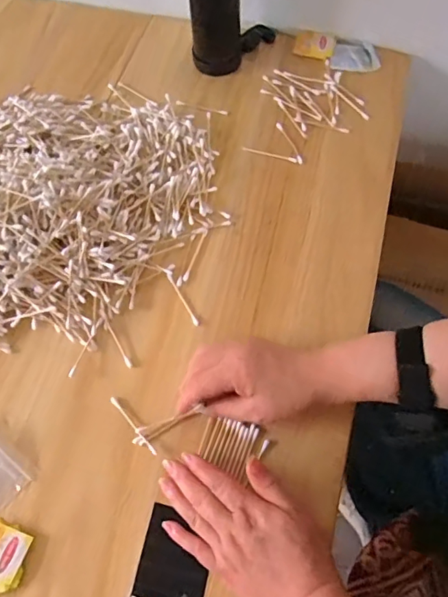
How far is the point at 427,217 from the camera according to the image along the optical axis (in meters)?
0.88

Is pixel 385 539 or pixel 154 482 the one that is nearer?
pixel 154 482

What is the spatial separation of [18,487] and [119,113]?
473 mm

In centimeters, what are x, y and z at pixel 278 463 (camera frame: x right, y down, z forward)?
(5.1, 15.5, 46.4)

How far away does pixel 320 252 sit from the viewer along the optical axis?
22.33 inches

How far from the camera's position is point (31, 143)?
615mm

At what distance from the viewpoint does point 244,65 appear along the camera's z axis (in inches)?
27.86

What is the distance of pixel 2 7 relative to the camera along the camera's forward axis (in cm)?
78.0

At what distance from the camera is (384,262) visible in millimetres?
819

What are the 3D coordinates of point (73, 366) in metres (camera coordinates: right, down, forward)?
(-0.154, 0.069, 0.503)

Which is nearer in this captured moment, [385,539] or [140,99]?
[385,539]

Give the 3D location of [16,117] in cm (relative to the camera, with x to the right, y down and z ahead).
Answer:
(-26.0, -22.7, 62.0)

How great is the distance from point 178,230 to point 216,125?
174 mm

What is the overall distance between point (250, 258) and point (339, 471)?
0.24 meters

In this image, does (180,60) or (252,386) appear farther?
(180,60)

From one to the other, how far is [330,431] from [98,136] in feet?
1.46

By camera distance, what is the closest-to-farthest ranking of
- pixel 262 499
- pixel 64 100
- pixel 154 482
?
1. pixel 262 499
2. pixel 154 482
3. pixel 64 100

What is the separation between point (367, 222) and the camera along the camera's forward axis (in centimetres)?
58.4

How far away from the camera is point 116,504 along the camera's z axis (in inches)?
17.68

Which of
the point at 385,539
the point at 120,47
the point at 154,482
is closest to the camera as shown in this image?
the point at 154,482

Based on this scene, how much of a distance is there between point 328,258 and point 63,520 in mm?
382

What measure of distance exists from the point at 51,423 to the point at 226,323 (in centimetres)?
20.0

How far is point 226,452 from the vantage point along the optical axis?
467 mm
